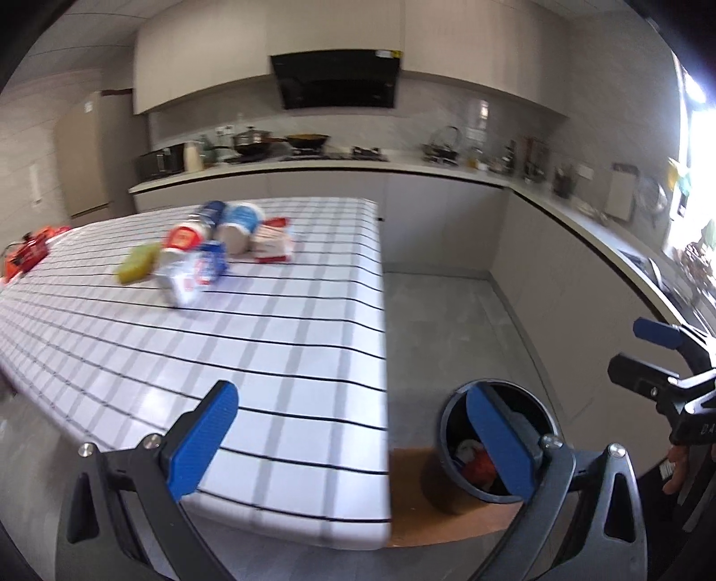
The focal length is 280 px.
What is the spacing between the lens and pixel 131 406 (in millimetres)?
181

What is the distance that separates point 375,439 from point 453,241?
1.87m

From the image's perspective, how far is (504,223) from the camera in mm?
1645

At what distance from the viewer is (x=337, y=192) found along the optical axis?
1671mm

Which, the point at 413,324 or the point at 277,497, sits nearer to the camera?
the point at 277,497

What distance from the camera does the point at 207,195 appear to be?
169.3 centimetres

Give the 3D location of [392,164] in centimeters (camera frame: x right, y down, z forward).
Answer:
(27.0, -88.3, 154.0)

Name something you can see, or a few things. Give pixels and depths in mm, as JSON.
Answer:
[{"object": "tiled counter", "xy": [278, 340], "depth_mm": 260}, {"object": "brown mat", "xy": [447, 523], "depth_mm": 425}]

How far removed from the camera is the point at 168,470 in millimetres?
54

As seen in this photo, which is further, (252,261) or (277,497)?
(252,261)

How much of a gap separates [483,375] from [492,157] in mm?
1799

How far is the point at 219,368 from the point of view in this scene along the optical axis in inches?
9.00

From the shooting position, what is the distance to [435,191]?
63.42 inches

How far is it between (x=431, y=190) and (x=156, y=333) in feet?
5.67

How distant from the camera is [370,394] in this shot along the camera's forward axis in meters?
0.22

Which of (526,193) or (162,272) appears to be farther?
(526,193)

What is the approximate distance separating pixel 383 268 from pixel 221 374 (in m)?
1.85

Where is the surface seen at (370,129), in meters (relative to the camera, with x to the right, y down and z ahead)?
(0.168, -1.393, 1.838)
